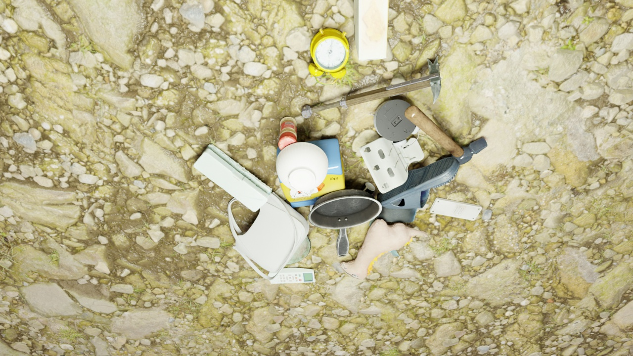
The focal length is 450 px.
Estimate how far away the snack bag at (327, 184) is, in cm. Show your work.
Edges: (310, 140), (310, 205)
Actual size across the line of sight ≈ 16.2 cm
Apparent size = 205 - 140 = 65 px
Depth = focal length · actual size / apparent size = 450 · 16.2 / 65 = 112.2 cm
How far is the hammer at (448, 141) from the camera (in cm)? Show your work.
Edges: (405, 110), (486, 147)
Actual size across the line of sight ≈ 20.0 cm
Apparent size = √((486 - 405)² + (147 - 110)²) = 89 px
Depth = focal length · actual size / apparent size = 450 · 20.0 / 89 = 101.1 cm
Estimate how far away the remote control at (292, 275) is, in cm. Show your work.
Edges: (269, 280), (314, 278)
Actual size across the line of sight ≈ 14.1 cm
Apparent size = √((314 - 269)² + (280 - 278)²) = 45 px
Depth = focal length · actual size / apparent size = 450 · 14.1 / 45 = 141.0 cm
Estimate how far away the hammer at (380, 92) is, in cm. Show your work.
Edges: (301, 114), (439, 63)
Actual size across the line of sight ≈ 32.1 cm
Apparent size = √((439 - 301)² + (114 - 63)²) = 147 px
Depth = focal length · actual size / apparent size = 450 · 32.1 / 147 = 98.3 cm
